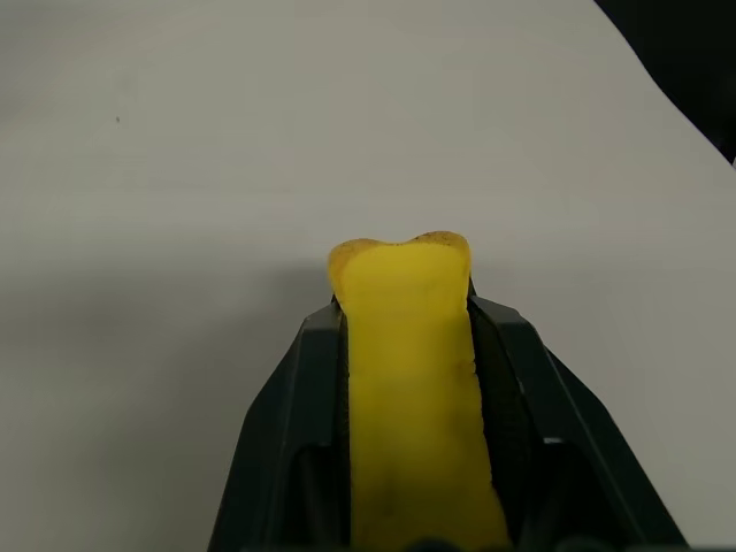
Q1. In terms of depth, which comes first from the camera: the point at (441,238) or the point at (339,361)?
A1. The point at (339,361).

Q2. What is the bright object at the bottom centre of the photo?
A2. It looks like a long yellow block with a lumpy, browned end, though its exact identity is unclear.

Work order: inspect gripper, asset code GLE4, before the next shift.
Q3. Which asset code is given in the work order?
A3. The asset code is GLE4.

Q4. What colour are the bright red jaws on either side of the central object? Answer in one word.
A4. Black

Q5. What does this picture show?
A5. A yellow block-like piece with a worn, brownish end sits between black gripper jaws over a plain pale surface.

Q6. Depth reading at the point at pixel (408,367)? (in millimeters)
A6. Approximately 82 mm.

